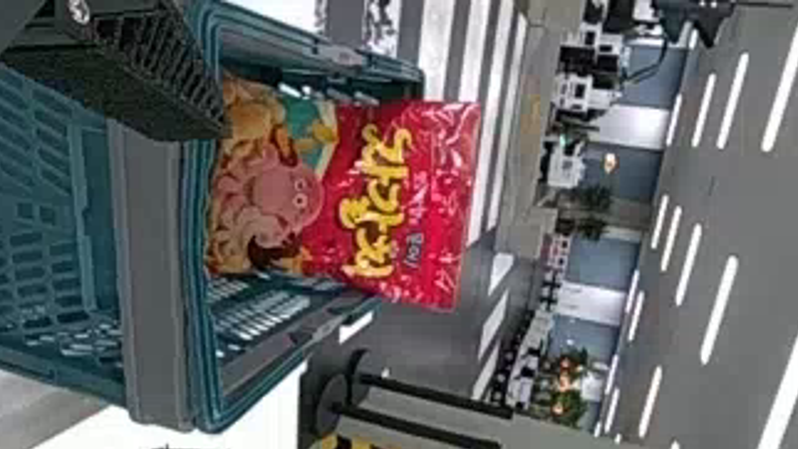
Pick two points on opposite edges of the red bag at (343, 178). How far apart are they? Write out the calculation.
Actual size ≈ 14.2 cm
Edge pixels: (331, 277), (353, 104)
Size in the image = √((353 - 331)² + (277 - 104)²) = 174 px
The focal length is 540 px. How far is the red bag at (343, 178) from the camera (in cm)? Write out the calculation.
Depth = focal length × actual size / size in the image = 540 × 14.2 / 174 = 44.1 cm
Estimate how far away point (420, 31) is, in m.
2.84
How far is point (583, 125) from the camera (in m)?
9.84
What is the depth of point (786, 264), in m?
4.37
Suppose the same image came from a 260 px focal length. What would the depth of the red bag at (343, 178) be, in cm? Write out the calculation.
Depth = focal length × actual size / size in the image = 260 × 14.2 / 174 = 21.2 cm
